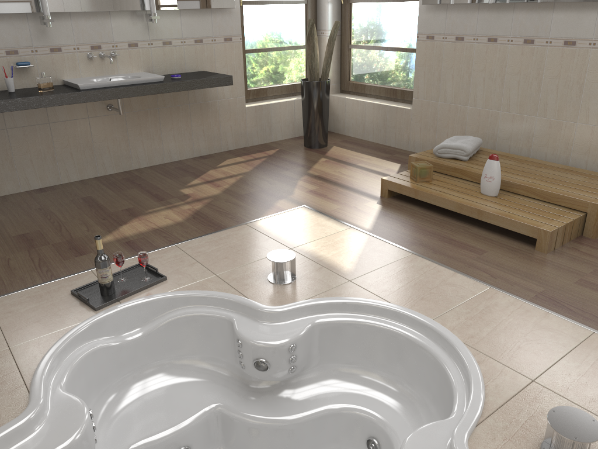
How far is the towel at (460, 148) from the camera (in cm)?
404.5
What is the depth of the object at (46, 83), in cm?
369.3
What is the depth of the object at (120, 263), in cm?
267.7
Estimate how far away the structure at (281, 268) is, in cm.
268.8
